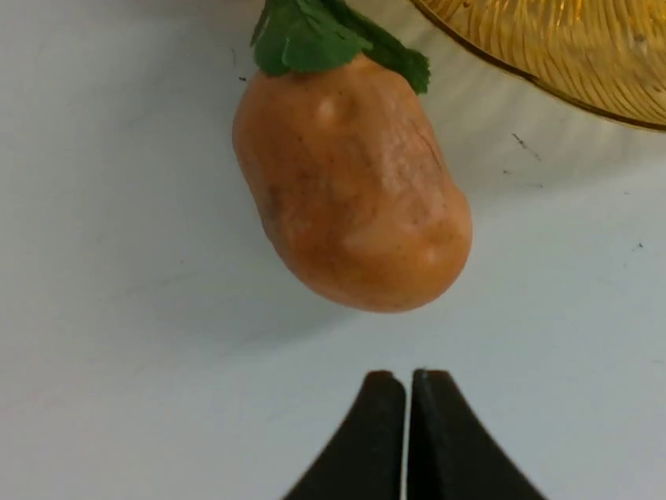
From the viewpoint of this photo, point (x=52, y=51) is 0.277 metres away.
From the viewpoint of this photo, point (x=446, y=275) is 0.225 metres away.
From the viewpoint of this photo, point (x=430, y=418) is 0.096 metres away.
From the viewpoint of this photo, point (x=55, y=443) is 0.263 metres away.
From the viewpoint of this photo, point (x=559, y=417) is 0.260 metres away.
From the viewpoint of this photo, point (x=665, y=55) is 0.265 metres away.
